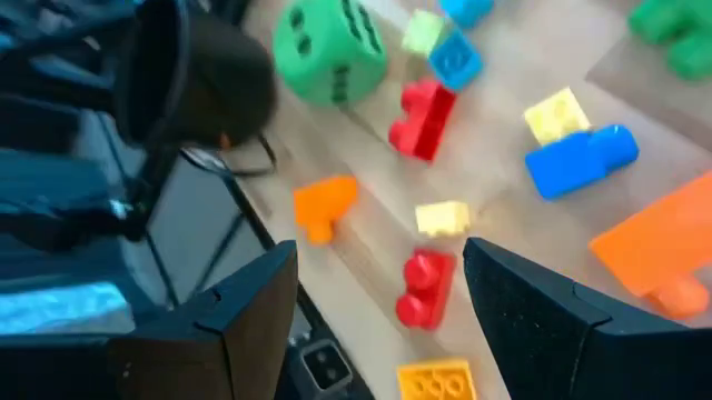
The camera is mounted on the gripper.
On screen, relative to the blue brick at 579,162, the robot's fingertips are lower.
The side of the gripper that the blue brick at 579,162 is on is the right.
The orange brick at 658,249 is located 0.18 metres from the end effector's fingertips.
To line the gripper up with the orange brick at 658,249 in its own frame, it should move 0.16 metres to the right and 0.04 metres down.
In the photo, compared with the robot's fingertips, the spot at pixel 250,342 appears lower.
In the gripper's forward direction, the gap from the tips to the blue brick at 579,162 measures 0.13 metres.
